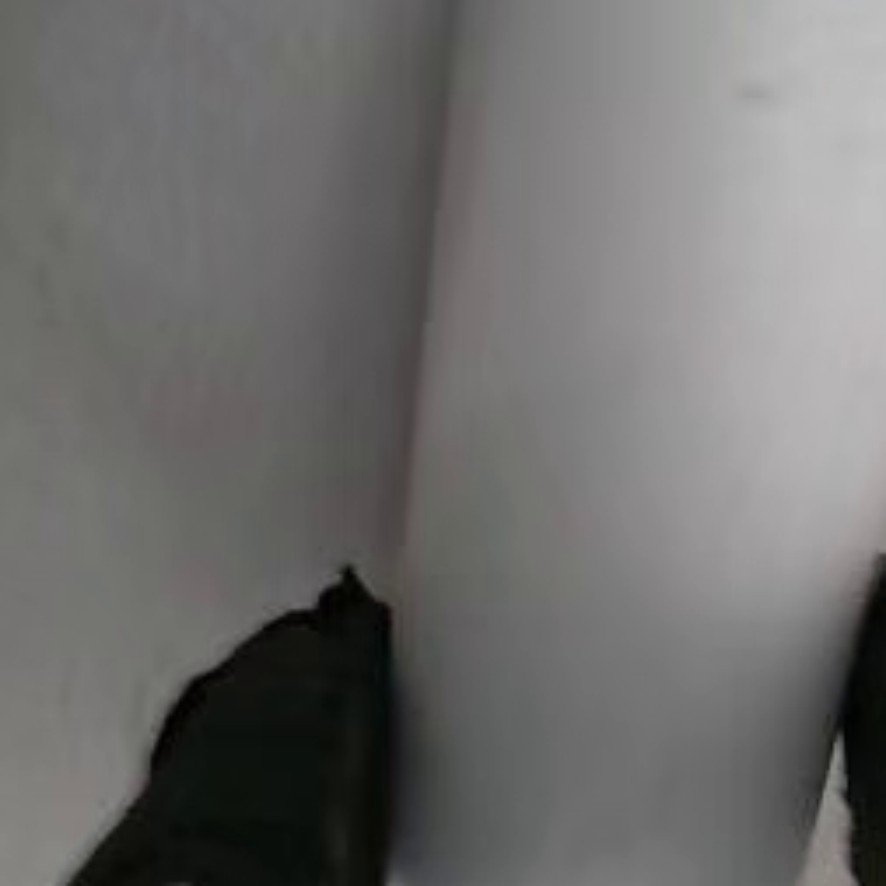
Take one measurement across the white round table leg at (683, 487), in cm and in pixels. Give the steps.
Physical span: about 2.9 cm
Endpoints: (412, 459), (882, 509)
Span in the image = sqrt((882 - 412)^2 + (509 - 459)^2) = 473 px
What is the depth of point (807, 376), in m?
0.08
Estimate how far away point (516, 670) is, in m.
0.09
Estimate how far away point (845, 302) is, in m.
0.08
